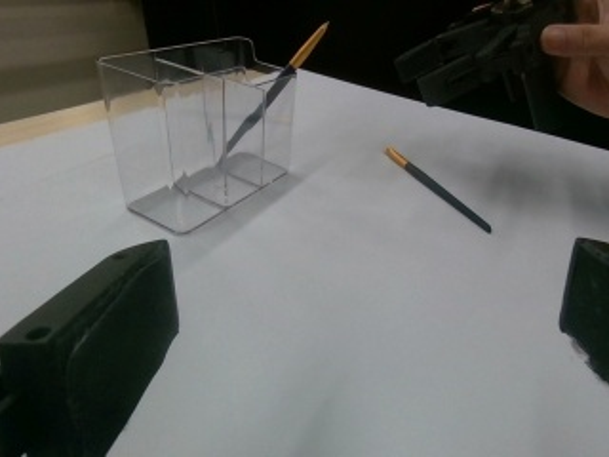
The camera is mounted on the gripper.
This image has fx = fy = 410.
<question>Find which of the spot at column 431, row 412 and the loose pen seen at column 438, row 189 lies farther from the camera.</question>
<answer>The loose pen seen at column 438, row 189</answer>
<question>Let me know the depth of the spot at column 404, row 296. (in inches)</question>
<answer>About 9.7 inches</answer>
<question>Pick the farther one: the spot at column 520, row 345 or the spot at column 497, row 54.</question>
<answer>The spot at column 497, row 54</answer>
